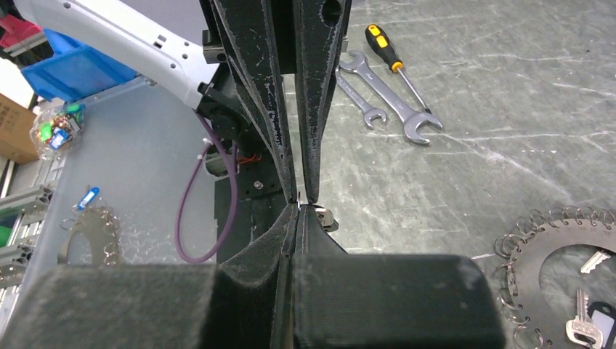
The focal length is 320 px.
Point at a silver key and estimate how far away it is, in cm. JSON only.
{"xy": [580, 330], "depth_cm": 28.0}
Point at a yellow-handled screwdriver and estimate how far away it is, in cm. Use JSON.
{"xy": [379, 43], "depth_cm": 49.9}
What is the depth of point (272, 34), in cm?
12.0
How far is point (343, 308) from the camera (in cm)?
3.1
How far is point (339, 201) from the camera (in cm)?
42.2
